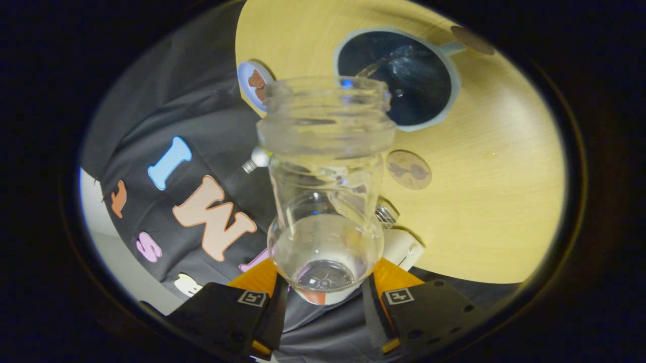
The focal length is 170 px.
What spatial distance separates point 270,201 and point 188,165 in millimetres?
461

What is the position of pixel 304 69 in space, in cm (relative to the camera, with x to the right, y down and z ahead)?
(-4.2, -24.2, 22.0)

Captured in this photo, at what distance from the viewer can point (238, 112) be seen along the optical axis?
2.047 ft

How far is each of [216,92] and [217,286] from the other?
3.135 ft

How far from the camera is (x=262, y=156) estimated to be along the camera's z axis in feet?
1.084

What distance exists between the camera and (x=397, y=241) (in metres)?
0.365

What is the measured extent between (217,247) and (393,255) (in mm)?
724

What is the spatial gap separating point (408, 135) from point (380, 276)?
216 millimetres

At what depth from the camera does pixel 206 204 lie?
0.591 metres

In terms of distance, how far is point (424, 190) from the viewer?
10.95 inches

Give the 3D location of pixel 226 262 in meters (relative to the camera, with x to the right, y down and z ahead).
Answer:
(-0.482, 0.409, 0.600)

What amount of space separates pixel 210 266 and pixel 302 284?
0.839 metres

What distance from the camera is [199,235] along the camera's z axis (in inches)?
22.40

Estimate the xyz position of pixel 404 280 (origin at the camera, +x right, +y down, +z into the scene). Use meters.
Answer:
(0.048, 0.067, 0.081)

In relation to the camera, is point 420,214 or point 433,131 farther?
point 420,214

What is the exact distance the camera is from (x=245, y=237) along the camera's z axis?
25.20 inches

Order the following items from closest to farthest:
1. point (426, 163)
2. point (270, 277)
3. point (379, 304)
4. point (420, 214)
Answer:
point (379, 304) < point (270, 277) < point (426, 163) < point (420, 214)

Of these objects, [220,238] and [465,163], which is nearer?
[465,163]

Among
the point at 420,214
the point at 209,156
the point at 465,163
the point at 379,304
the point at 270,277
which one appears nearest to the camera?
the point at 379,304

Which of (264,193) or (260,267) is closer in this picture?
(260,267)

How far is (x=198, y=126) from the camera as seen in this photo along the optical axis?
22.15 inches

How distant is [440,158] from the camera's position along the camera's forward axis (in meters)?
0.199

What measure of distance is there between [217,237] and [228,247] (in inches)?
2.89
